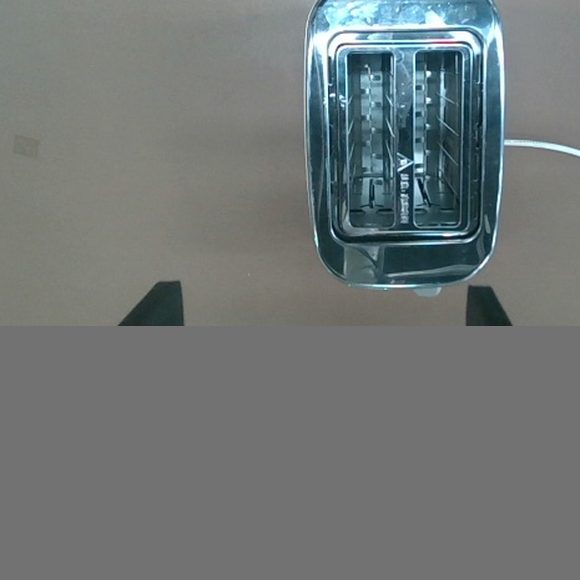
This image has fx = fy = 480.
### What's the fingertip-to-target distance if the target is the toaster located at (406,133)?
about 22 cm

